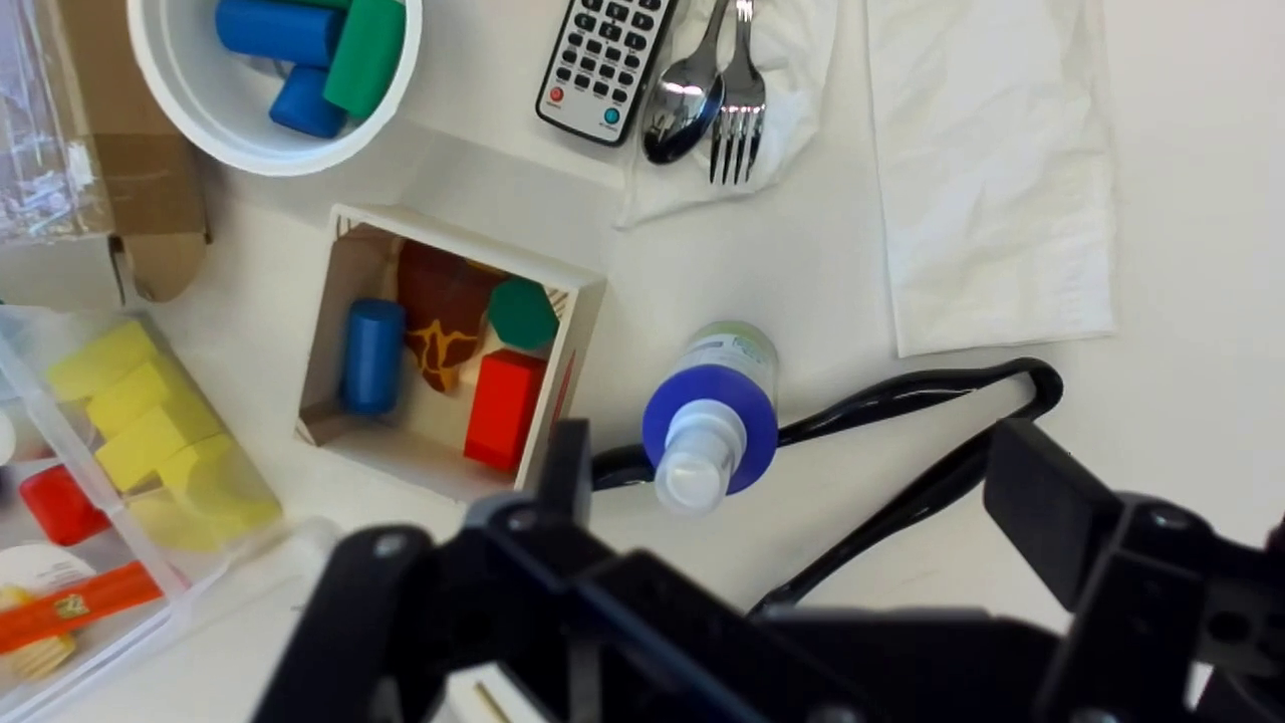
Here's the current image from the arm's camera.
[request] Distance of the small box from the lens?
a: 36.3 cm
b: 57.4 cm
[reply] a: 36.3 cm
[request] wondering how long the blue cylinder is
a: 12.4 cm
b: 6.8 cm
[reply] b: 6.8 cm
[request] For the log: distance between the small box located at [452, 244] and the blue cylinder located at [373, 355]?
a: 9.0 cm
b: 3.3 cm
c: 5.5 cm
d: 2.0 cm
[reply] a: 9.0 cm
